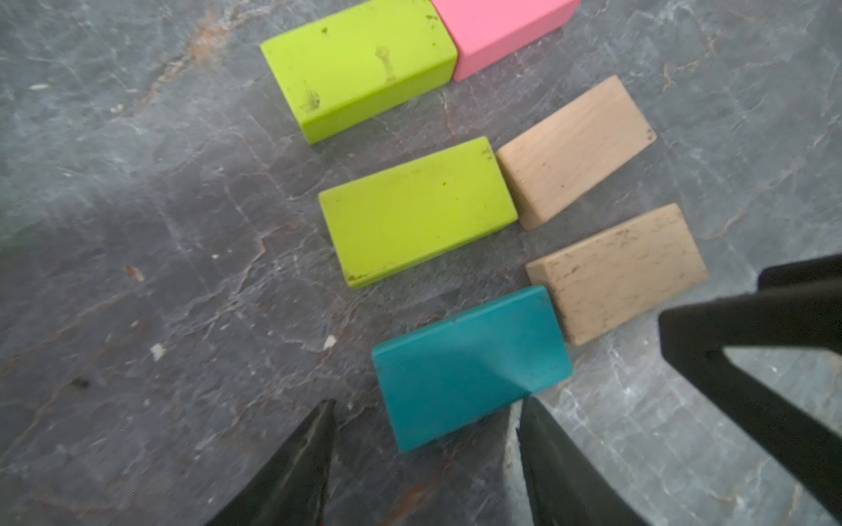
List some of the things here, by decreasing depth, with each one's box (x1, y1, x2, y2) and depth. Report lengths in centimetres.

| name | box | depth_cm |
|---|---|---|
| pink block | [432, 0, 581, 82] | 10.7 |
| natural wooden block | [497, 76, 656, 230] | 10.5 |
| natural wooden block | [526, 204, 708, 345] | 10.4 |
| lime green block | [261, 0, 457, 144] | 9.7 |
| lime green block | [319, 137, 517, 288] | 9.3 |
| teal block | [372, 286, 573, 452] | 9.1 |

